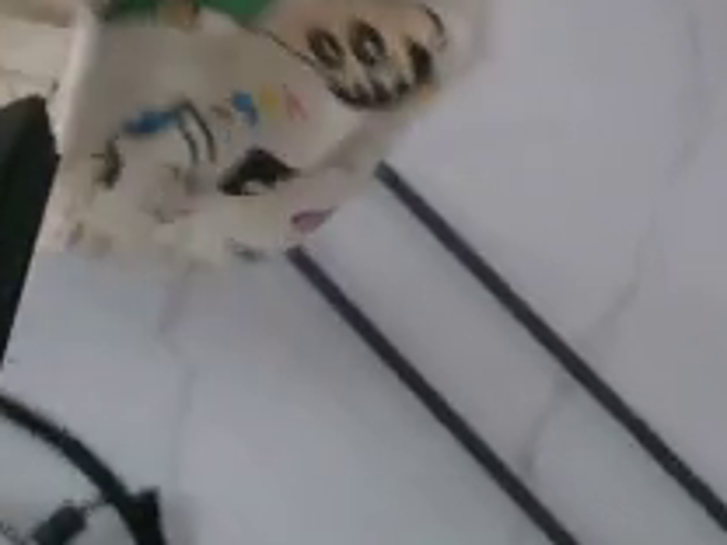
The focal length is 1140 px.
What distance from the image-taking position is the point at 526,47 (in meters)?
1.38

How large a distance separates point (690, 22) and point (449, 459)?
0.66 meters

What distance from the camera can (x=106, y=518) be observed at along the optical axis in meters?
1.10

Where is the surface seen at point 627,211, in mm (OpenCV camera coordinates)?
(305, -72, 1305)

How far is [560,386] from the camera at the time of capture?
3.986ft

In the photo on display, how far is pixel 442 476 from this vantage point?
1161 millimetres

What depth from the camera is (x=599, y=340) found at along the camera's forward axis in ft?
4.07

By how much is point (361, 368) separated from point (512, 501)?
20.1 cm

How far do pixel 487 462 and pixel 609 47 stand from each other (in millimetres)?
555

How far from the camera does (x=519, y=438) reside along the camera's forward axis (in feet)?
3.90

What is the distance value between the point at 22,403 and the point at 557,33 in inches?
30.03

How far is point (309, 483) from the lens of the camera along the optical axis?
1144 millimetres

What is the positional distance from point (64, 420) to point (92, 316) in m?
0.11

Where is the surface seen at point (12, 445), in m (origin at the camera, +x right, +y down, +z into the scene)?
(-0.336, 0.163, 1.117)

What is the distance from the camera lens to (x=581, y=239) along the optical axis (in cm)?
128.6

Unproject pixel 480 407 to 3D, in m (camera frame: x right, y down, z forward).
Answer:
(0.122, 0.137, 1.193)

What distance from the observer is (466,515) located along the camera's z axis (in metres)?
1.15
